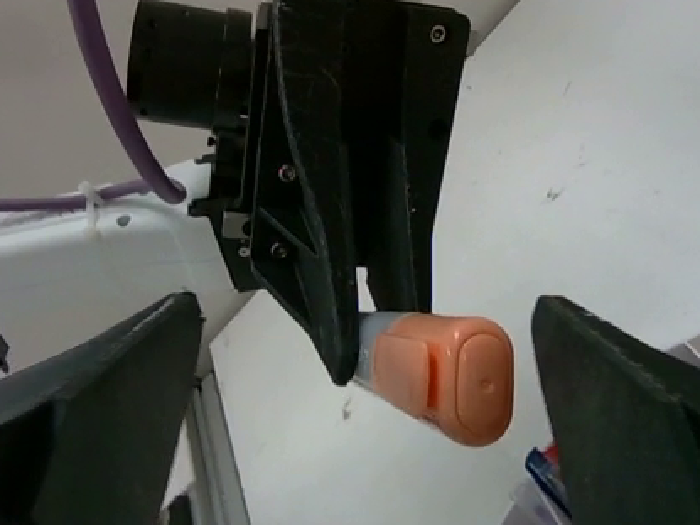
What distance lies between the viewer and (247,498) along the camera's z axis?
0.661 m

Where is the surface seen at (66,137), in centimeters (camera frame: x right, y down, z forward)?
(-30.0, -13.3, 70.1)

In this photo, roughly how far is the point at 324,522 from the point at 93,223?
35.0cm

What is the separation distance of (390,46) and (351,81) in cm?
1.8

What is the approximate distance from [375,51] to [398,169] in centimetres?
4.0

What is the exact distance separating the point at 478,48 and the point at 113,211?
59.1 cm

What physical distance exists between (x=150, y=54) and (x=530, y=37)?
1.878 ft

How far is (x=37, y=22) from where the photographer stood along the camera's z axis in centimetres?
63.7

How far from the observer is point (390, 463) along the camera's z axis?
21.82 inches

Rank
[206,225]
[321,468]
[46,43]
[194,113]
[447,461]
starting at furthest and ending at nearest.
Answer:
[46,43] → [321,468] → [447,461] → [206,225] → [194,113]

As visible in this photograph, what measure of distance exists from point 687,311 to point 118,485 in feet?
1.392

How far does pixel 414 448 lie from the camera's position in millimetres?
545

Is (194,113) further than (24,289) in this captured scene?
No

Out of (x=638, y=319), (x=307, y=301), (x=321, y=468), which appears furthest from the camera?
(x=321, y=468)

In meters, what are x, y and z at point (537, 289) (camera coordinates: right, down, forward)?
(0.152, 0.022, 0.540)

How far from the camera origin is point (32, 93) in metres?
0.668

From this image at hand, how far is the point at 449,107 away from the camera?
21.8cm

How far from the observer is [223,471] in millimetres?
714

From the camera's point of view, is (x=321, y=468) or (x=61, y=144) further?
(x=61, y=144)

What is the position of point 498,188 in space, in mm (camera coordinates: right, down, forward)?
(144, -72, 640)

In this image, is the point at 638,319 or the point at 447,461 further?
the point at 447,461

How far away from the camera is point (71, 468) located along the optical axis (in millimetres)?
88

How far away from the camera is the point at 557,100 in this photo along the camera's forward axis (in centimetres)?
64.7
